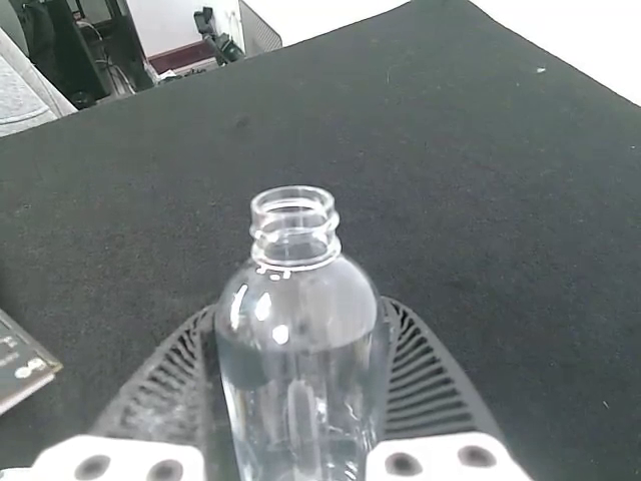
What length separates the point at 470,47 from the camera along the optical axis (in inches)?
16.50

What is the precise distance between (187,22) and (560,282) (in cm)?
121.1

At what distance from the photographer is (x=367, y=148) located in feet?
1.182

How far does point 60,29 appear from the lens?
1.067m

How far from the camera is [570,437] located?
233 millimetres

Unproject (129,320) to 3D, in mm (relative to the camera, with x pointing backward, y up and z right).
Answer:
(-293, -55, -118)

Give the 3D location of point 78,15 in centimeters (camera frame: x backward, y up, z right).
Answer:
(-115.2, 55.5, -59.5)

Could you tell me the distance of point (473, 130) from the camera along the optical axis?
1.182ft

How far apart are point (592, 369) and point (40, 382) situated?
0.310 meters

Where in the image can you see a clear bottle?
(300, 330)

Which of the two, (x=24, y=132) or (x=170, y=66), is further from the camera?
(x=170, y=66)

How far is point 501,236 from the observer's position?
303 mm

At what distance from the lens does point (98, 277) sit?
31.3 cm

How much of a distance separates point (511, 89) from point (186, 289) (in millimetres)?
306

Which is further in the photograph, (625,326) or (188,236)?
(188,236)

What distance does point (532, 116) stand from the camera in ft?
1.189

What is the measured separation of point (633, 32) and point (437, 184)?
262mm

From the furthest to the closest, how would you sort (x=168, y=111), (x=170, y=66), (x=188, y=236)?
(x=170, y=66)
(x=168, y=111)
(x=188, y=236)
